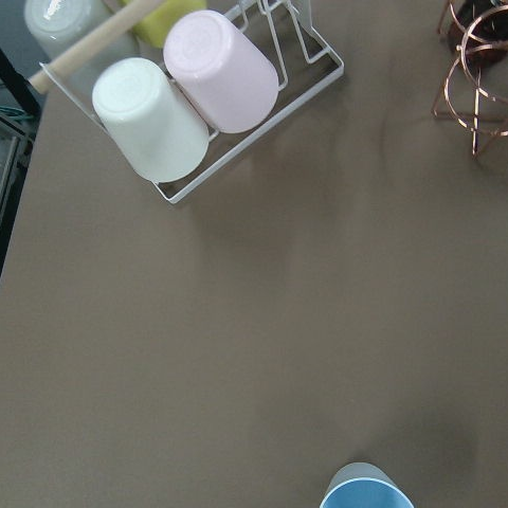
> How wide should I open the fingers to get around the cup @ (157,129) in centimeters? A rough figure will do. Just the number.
7
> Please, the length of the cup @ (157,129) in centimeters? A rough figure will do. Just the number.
10
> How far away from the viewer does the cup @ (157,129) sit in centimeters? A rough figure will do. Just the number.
39
